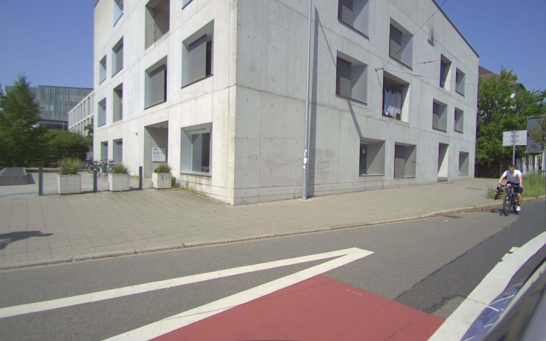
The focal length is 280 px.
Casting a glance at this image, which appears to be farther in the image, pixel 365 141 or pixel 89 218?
pixel 365 141

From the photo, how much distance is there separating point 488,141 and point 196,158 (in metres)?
30.5

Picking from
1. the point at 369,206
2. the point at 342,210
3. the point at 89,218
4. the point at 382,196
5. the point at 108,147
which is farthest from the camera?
the point at 108,147

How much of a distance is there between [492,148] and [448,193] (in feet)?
69.3

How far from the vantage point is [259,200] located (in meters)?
9.90

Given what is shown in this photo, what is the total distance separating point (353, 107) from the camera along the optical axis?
13.7 m

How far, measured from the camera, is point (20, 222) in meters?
6.29

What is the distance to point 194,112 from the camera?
11379mm

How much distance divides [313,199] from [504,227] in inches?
225

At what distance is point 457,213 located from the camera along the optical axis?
9.75 m

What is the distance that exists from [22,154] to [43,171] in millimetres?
18019

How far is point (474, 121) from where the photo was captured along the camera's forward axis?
91.4 ft

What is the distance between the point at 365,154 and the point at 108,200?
45.1ft

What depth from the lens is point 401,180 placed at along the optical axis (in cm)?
1736

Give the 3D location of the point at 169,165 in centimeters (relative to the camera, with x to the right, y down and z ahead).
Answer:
(-423, -7, 1195)

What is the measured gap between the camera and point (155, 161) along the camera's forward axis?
1648cm

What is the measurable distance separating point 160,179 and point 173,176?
142 cm

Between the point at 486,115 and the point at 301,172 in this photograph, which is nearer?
the point at 301,172

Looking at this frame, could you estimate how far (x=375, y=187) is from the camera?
50.0ft

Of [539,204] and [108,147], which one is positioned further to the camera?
[108,147]

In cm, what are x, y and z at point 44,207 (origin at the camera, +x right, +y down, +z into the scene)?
(-610, 104, 765)

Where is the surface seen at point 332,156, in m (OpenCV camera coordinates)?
(2.86, -0.48, 12.69)

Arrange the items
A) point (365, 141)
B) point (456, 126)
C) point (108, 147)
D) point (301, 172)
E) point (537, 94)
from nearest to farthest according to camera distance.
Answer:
point (301, 172) < point (365, 141) < point (108, 147) < point (456, 126) < point (537, 94)
